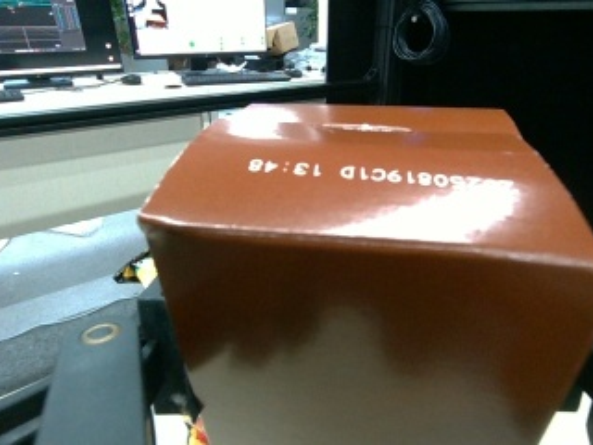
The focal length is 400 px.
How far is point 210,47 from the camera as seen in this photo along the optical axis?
1.726m

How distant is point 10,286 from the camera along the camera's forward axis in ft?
5.446

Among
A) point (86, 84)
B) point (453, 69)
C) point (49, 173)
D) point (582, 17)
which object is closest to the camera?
point (582, 17)

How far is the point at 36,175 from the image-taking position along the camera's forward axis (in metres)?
1.341

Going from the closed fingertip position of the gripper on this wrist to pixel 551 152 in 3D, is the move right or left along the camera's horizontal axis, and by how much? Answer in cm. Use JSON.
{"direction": "right", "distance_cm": 64.5}

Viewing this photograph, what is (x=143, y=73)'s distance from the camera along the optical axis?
171.8cm

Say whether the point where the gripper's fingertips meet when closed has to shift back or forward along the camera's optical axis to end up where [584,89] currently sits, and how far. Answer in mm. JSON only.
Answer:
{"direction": "forward", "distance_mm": 801}

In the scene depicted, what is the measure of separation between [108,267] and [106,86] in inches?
29.42

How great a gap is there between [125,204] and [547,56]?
4.686ft

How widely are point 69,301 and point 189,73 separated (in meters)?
1.029

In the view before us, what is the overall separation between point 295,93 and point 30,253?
1461mm

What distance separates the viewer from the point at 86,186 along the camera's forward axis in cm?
143.6

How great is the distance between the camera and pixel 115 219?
7.162 ft

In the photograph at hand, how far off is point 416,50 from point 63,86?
129.5 cm

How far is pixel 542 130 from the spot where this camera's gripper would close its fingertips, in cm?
111.6

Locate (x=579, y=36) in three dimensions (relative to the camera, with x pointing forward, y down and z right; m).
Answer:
(0.895, -0.436, 0.662)

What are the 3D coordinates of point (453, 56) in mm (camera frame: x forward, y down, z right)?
(1135, -480, 454)

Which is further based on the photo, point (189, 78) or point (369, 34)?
point (189, 78)

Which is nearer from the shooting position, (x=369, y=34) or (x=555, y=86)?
(x=555, y=86)

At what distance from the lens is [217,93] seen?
3.747 ft

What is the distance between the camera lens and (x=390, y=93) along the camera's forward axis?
50.54 inches

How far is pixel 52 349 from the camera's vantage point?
4.442 feet

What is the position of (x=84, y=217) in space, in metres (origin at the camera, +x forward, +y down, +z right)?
(1.475, -0.016, -0.753)

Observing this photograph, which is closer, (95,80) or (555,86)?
(555,86)

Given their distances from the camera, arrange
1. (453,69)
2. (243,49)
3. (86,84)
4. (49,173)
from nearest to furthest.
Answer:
(453,69), (49,173), (86,84), (243,49)

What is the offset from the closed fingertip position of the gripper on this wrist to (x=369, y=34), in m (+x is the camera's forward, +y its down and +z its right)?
(1.147, -0.604, 0.217)

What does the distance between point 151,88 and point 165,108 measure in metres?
0.550
